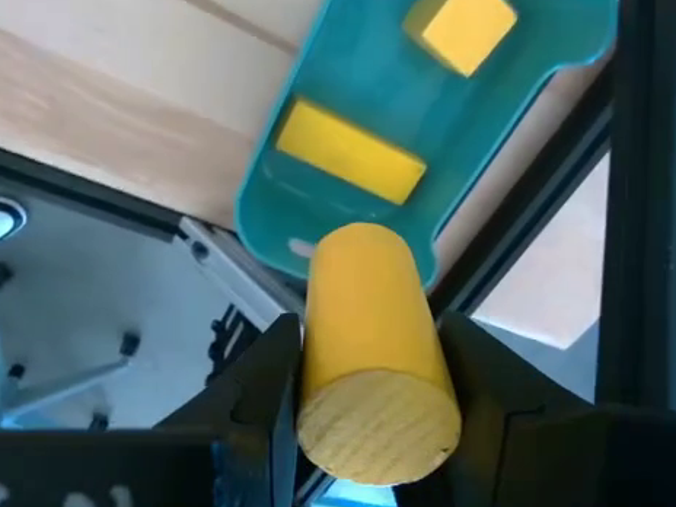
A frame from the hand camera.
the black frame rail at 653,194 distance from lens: 145mm.
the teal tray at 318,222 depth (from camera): 268mm.
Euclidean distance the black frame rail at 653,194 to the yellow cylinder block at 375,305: 105mm.
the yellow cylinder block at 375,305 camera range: 92mm.
